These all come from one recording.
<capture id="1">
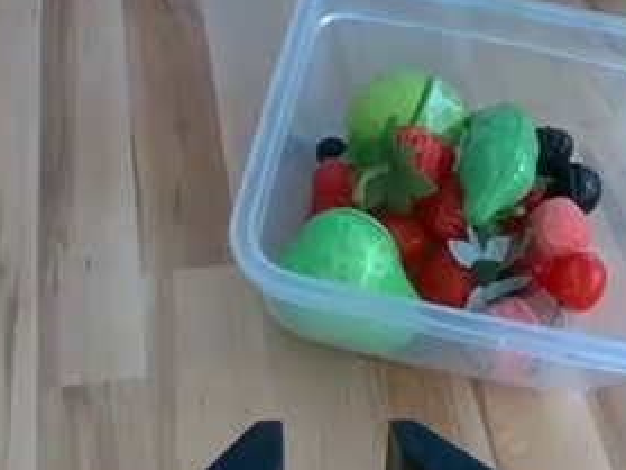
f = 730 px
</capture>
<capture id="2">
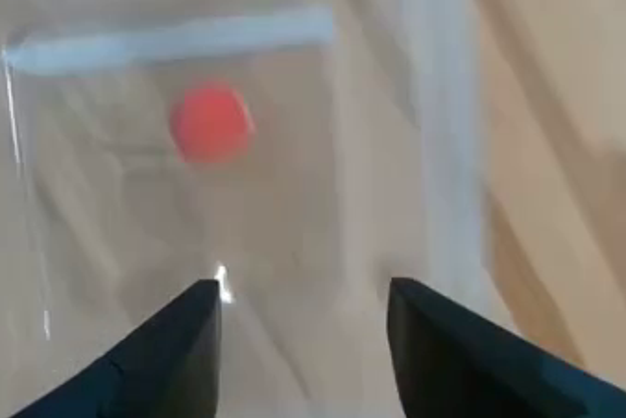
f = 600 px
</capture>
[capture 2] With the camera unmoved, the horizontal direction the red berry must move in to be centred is right.
